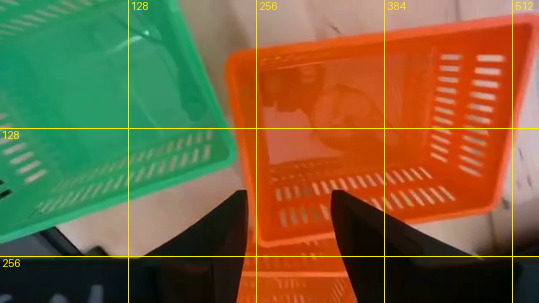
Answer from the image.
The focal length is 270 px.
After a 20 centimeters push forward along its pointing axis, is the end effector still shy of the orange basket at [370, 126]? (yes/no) No.
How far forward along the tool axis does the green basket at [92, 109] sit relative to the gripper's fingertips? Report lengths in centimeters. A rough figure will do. The green basket at [92, 109] is 8 centimeters ahead.
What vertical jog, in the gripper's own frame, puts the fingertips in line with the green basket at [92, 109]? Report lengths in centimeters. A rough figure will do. Around 2 centimeters up, I think.
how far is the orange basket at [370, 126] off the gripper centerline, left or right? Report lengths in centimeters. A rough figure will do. 7 centimeters right, approximately.
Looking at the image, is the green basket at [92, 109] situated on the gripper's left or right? Left.
